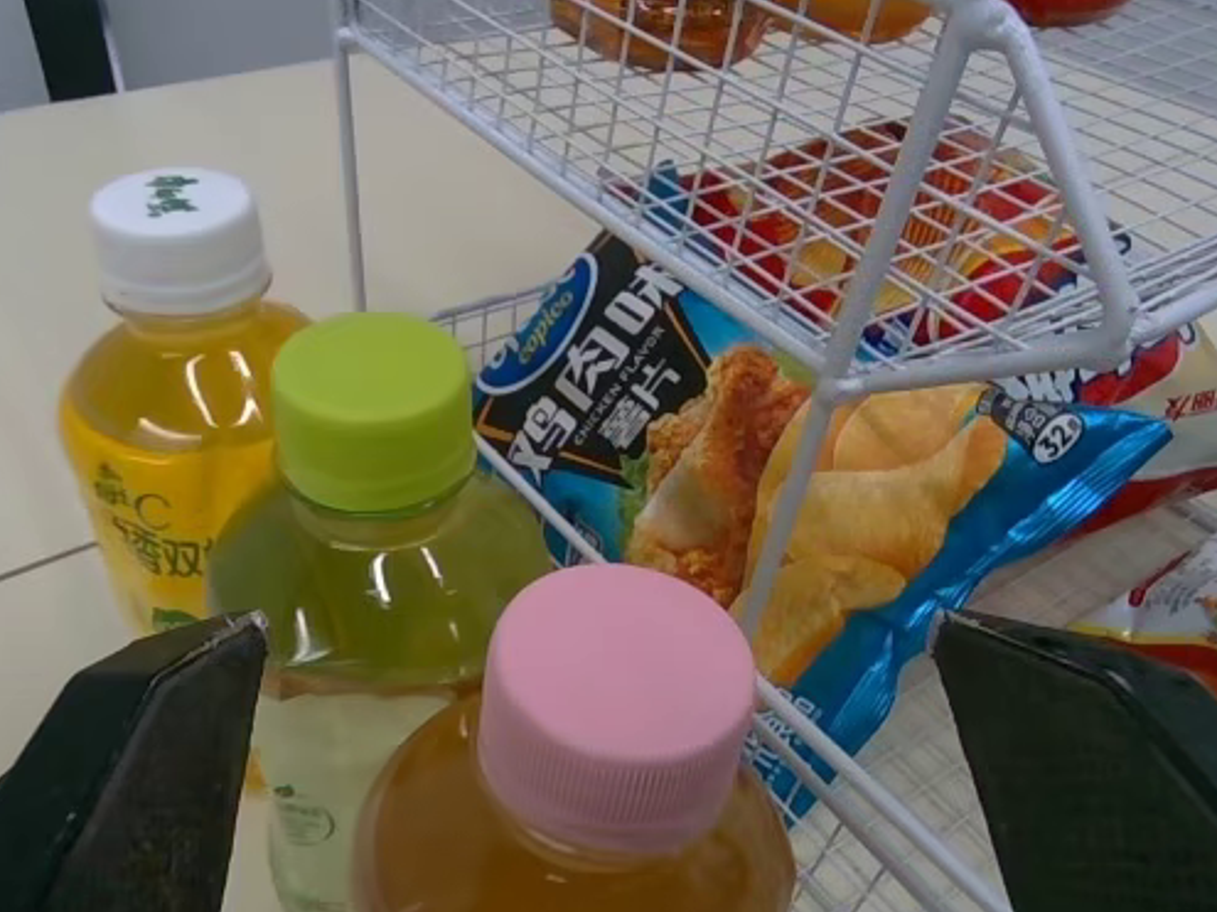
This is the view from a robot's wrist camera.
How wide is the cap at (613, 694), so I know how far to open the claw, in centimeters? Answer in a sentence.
The true width of the cap at (613, 694) is 2.7 centimeters.
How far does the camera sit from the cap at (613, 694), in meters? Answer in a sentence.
The distance from the camera to the cap at (613, 694) is 0.100 meters.
